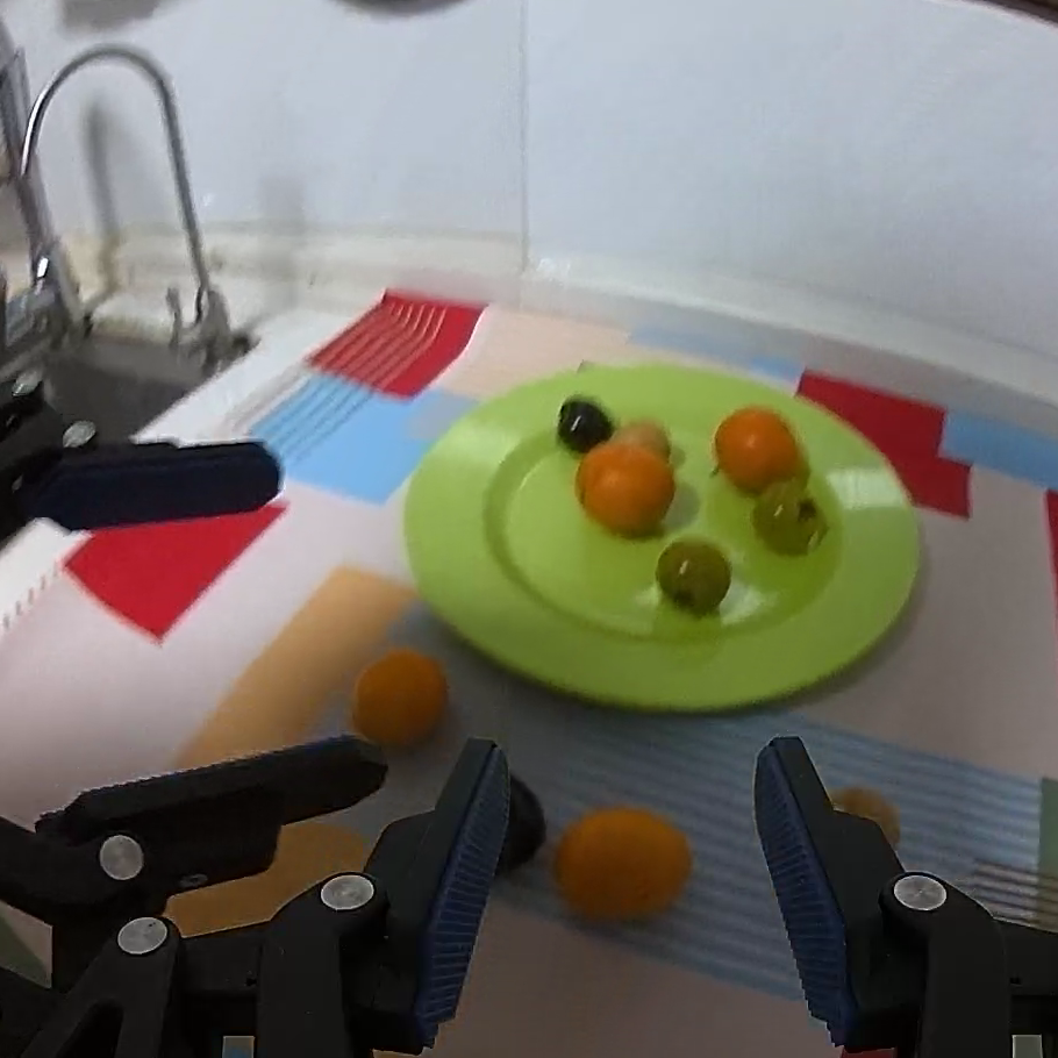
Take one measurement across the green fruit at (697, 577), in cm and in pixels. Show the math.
Real span ~ 2.8 cm
Edge pixels: (659, 558), (726, 592)
Apparent span = sqrt((726 - 659)**2 + (592 - 558)**2) = 75 px
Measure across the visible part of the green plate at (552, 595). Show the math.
Real span ~ 21.2 cm
Edge pixels: (406, 537), (917, 537)
Apparent span = 917 - 406 = 511 px
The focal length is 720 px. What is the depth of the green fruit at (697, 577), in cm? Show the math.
Depth = focal length * real span / apparent span = 720 * 2.8 / 75 = 26.9 cm
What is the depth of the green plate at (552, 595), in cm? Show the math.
Depth = focal length * real span / apparent span = 720 * 21.2 / 511 = 29.9 cm
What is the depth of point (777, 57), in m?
0.295
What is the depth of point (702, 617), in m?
0.270
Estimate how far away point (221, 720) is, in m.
0.229
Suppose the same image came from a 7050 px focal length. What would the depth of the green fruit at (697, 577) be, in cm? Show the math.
Depth = focal length * real span / apparent span = 7050 * 2.8 / 75 = 263.2 cm
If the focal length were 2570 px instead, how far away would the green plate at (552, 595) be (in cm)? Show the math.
Depth = focal length * real span / apparent span = 2570 * 21.2 / 511 = 106.6 cm
